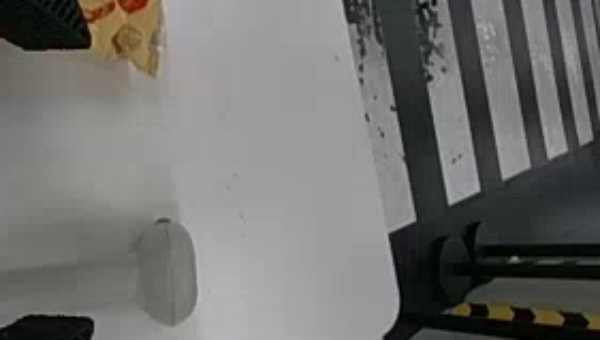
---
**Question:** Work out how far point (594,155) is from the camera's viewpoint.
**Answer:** 15.2 ft

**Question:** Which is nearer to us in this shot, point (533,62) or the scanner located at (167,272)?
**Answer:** the scanner located at (167,272)

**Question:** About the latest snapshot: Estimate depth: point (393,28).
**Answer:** 7.1 ft

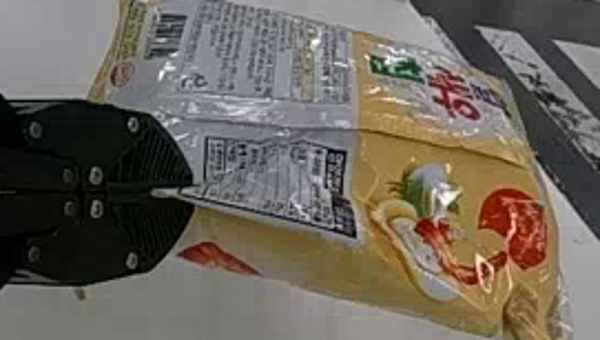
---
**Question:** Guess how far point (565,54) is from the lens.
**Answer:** 9.8 ft

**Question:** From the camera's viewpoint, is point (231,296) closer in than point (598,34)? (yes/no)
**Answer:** yes

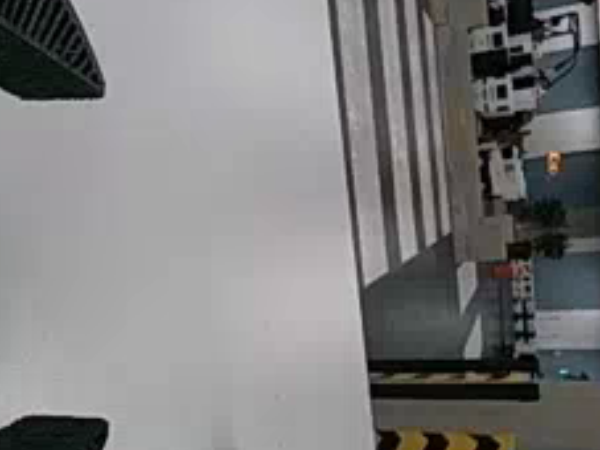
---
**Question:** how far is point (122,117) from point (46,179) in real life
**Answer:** 0.2 ft

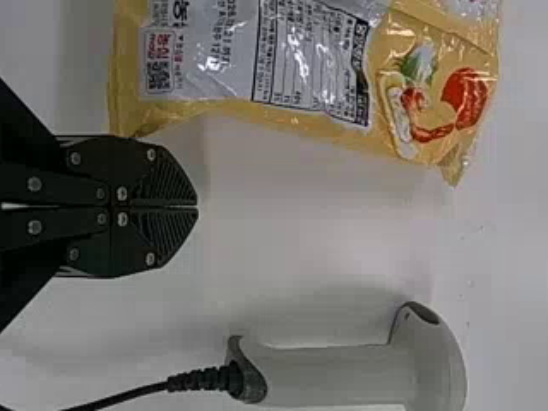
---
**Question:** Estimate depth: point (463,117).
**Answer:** 0.7 ft

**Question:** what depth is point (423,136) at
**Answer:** 0.7 ft

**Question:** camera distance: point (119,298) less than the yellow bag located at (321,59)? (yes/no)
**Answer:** no

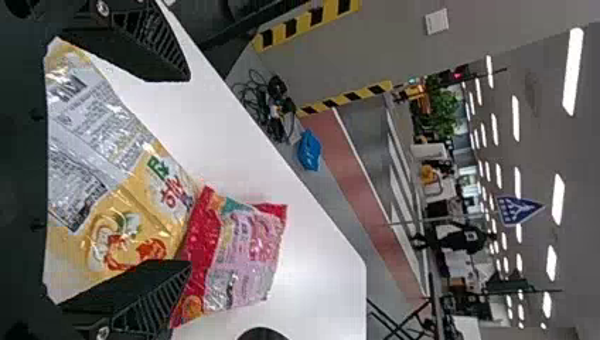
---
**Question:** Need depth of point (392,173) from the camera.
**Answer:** 19.5 ft

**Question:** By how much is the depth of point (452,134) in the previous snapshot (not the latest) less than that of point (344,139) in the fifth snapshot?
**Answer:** 9.6 ft

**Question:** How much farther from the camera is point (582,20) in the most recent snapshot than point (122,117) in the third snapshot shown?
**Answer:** 4.7 ft

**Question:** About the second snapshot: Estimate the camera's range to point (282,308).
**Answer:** 1.0 ft

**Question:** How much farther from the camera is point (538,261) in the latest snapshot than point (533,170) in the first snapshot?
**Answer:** 14.0 ft

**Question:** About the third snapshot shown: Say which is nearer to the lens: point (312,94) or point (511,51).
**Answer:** point (312,94)

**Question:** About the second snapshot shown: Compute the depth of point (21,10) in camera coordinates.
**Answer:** 1.4 ft

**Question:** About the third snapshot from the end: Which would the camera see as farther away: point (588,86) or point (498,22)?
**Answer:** point (588,86)

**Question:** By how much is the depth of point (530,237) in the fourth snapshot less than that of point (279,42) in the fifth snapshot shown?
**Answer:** 5.9 ft

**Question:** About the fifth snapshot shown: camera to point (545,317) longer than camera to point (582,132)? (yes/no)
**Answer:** yes

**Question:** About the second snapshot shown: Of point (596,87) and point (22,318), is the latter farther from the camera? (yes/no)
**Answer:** no

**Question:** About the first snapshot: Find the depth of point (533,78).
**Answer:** 11.6 ft

